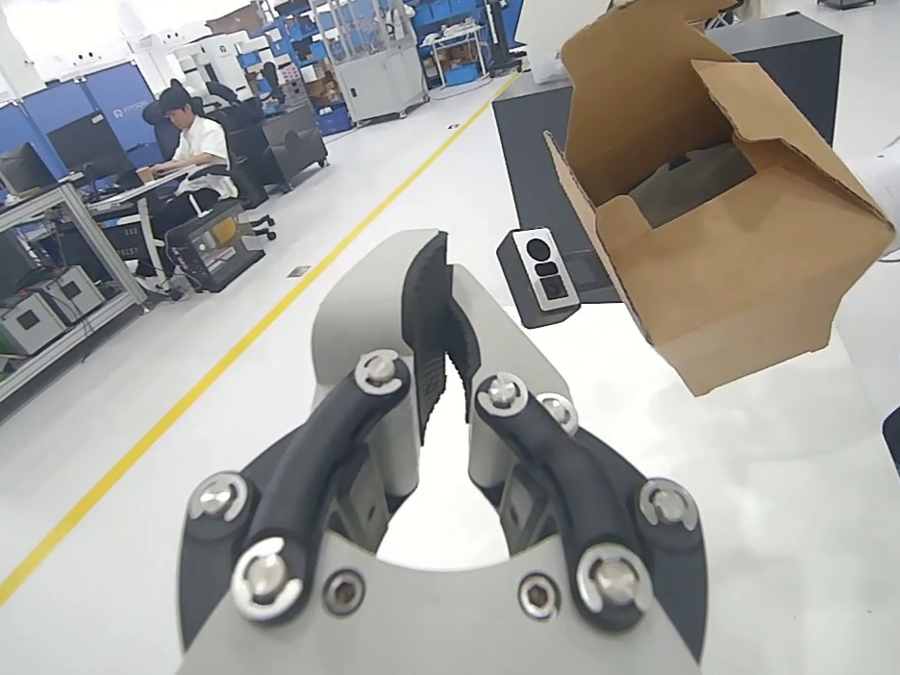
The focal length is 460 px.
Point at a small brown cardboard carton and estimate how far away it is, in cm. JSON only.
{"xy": [737, 287], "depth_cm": 15.1}
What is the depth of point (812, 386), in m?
0.493
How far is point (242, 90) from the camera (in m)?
4.462
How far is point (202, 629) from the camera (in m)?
0.057
